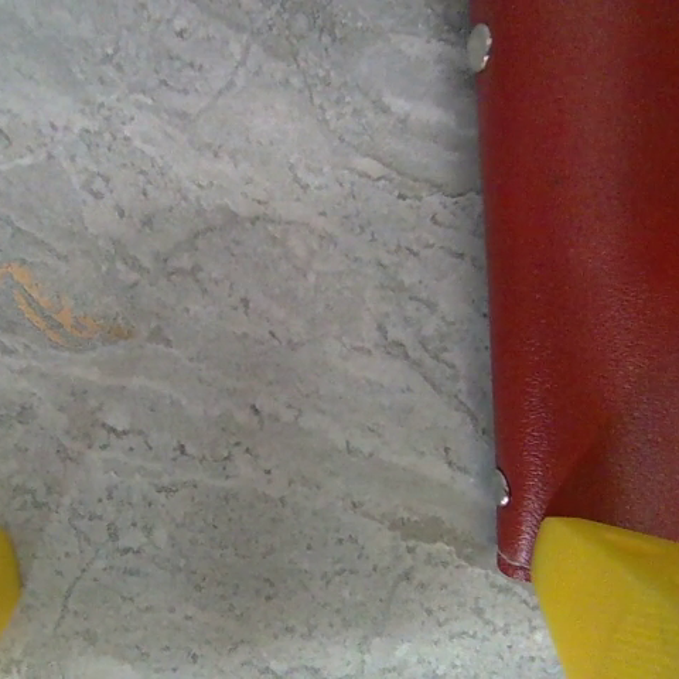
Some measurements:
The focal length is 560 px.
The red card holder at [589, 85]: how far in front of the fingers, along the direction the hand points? 22mm
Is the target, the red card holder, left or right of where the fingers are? right
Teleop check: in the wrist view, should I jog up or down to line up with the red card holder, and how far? up 71mm
